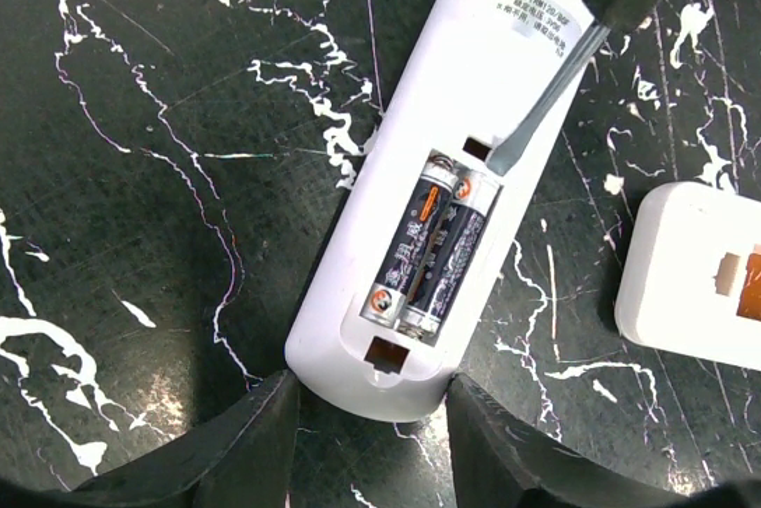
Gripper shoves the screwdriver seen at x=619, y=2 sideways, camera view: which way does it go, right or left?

Right.

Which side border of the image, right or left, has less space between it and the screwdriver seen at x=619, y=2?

Right.

